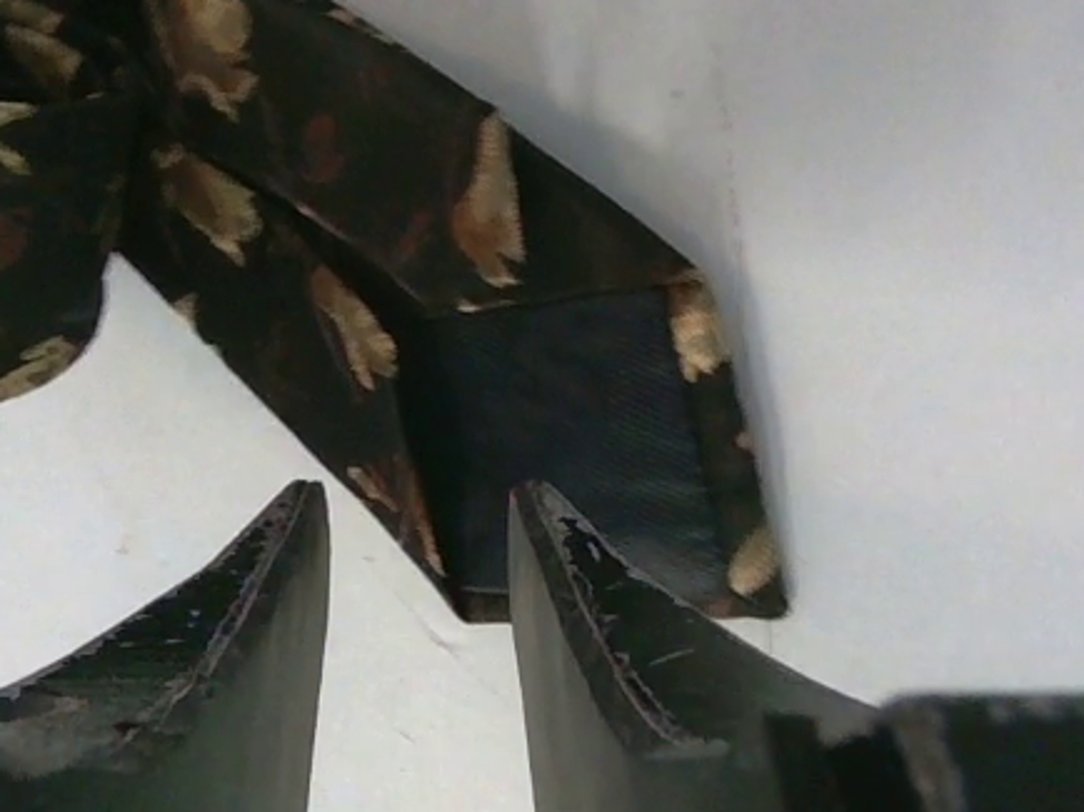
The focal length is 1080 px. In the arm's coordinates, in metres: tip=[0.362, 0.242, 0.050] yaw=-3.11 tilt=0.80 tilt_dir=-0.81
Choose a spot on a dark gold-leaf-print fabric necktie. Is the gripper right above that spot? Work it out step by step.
Dark gold-leaf-print fabric necktie: at (420, 338)
Where the gripper would land: (538, 428)
Error right in the picture ~ -0.023 m
Error up in the picture ~ 0.012 m
Picture right, in the arm's axes = (cos(yaw), sin(yaw)) = (cos(-3.11), sin(-3.11)) = (-1.000, -0.032)
Picture up, in the arm's axes = (-sin(yaw), cos(yaw)) = (0.032, -1.000)
Move = error right * picture right + error up * picture up = -0.023 * (-1.000, -0.032) + 0.012 * (0.032, -1.000) = (0.023, -0.011) m
New position = tip + move = (0.362, 0.242) + (0.023, -0.011) = (0.385, 0.231) m
Length of the move = sqrt(0.023**2 + (-0.011)**2) = 0.025 m
Lined up (within 0.02 m)? 0.025 >= 0.02, so no
